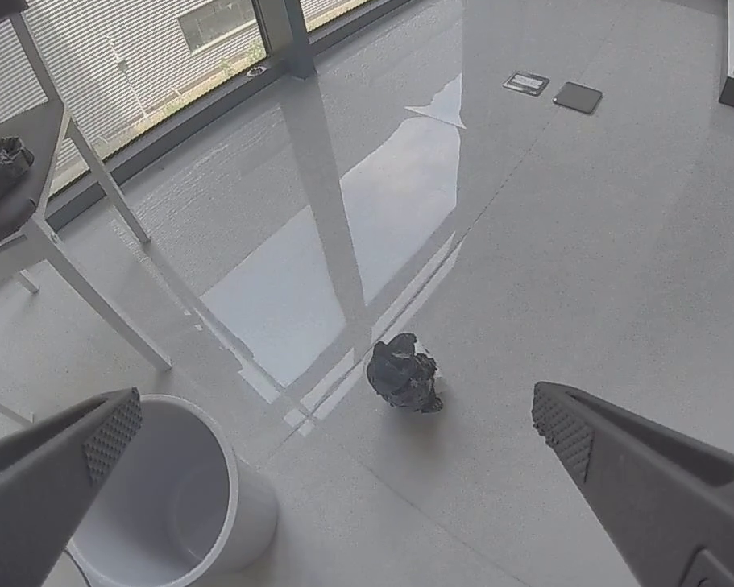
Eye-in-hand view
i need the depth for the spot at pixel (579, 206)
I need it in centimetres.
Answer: About 86.3cm from the camera.
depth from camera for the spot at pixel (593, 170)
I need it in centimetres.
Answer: It's 91.7cm away.
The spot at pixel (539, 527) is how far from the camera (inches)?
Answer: It's roughly 22.4in from the lens.
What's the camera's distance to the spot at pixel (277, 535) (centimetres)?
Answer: Looks like 60.0cm.
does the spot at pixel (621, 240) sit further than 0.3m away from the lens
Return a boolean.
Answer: true
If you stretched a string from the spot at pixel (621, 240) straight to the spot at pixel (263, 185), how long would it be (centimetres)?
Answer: Straight line: 84.6cm.
